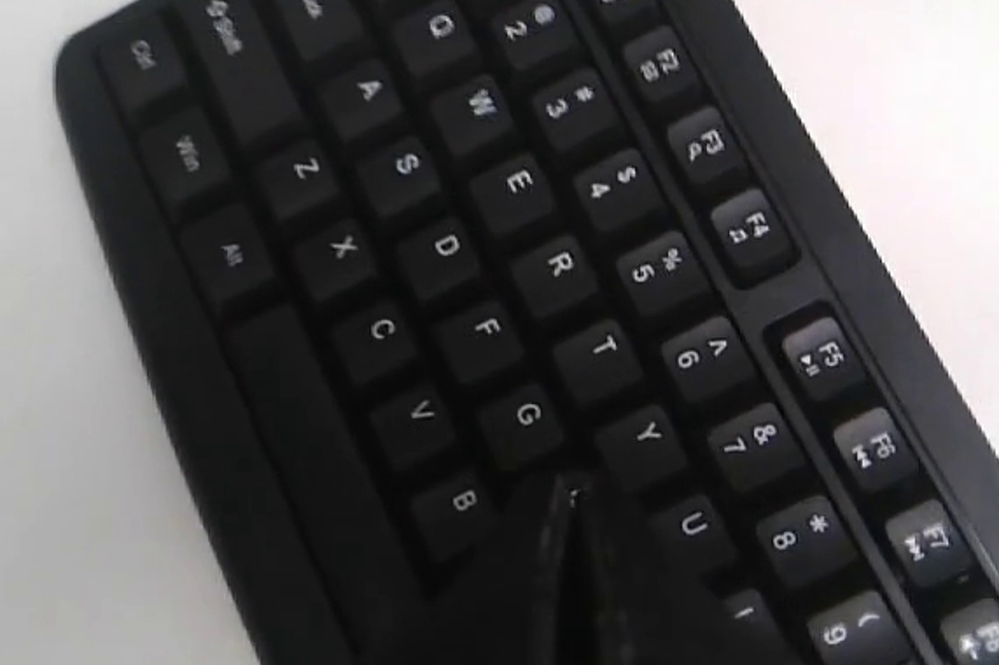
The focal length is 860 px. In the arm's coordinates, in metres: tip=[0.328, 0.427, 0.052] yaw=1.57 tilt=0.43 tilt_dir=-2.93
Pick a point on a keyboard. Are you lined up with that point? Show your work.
Keyboard: pixel (461, 224)
Spot straight below the gripper: (584, 533)
Gap right in the picture ≈ -0.026 m
Gap up in the picture ≈ 0.060 m
Picture right, in the arm's axes = (cos(yaw), sin(yaw)) = (cos(1.57), sin(1.57)) = (0.001, 1.000)
Picture up, in the arm's axes = (-sin(yaw), cos(yaw)) = (-1.000, 0.001)
Move = gap right × picture right + gap up × picture up = -0.026 × (0.001, 1.000) + 0.060 × (-1.000, 0.001) = (-0.060, -0.026) m
Target = tip + move = (0.328, 0.427) + (-0.060, -0.026) = (0.268, 0.401) m
Distance to move = √((-0.060)² + (-0.026)²) = 0.065 m
Lined up (within 0.02 m)? 0.065 ≥ 0.02, so no
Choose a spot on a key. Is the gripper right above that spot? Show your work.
Key: pixel (228, 34)
Spot straight below the gripper: (584, 533)
Gap right in the picture ≈ -0.077 m
Gap up in the picture ≈ 0.100 m
Picture right, in the arm's axes = (cos(yaw), sin(yaw)) = (cos(1.57), sin(1.57)) = (0.001, 1.000)
Picture up, in the arm's axes = (-sin(yaw), cos(yaw)) = (-1.000, 0.001)
Move = gap right × picture right + gap up × picture up = -0.077 × (0.001, 1.000) + 0.100 × (-1.000, 0.001) = (-0.100, -0.077) m
Target = tip + move = (0.328, 0.427) + (-0.100, -0.077) = (0.228, 0.350) m
Distance to move = √((-0.100)² + (-0.077)²) = 0.126 m
Lined up (within 0.02 m)? 0.126 ≥ 0.02, so no
